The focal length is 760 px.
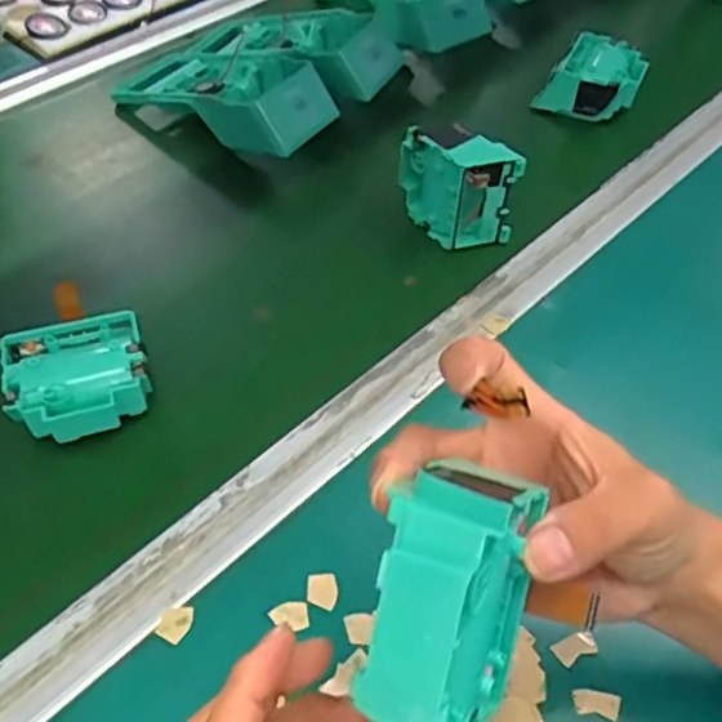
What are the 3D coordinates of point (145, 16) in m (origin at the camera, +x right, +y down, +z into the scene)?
(-0.204, -0.326, 0.717)

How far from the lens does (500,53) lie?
732 mm

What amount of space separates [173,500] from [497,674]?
0.811 feet

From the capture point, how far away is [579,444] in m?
0.275

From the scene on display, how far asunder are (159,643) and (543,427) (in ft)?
0.678

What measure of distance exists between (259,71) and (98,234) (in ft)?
0.635

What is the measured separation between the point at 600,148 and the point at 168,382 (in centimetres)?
43.2

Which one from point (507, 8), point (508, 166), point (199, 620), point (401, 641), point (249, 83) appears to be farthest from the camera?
point (507, 8)

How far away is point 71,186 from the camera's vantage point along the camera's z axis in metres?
0.592

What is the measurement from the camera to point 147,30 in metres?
0.705

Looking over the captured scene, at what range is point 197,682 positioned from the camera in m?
0.344

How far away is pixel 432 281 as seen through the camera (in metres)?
0.540

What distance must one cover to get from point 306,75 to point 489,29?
22.4cm

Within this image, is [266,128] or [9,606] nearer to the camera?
[9,606]

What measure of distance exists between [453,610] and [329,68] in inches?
20.46

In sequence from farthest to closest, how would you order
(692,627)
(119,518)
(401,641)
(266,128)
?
(266,128)
(119,518)
(692,627)
(401,641)

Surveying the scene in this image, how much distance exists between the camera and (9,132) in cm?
62.7

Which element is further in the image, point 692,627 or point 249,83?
point 249,83

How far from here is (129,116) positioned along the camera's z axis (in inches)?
25.05

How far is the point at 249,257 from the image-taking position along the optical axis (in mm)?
535

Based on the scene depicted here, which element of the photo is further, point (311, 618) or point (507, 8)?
point (507, 8)

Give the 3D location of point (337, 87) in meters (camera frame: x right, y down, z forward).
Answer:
(-0.020, -0.225, 0.623)

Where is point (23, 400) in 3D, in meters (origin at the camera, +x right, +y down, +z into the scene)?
(-0.178, 0.021, 0.401)
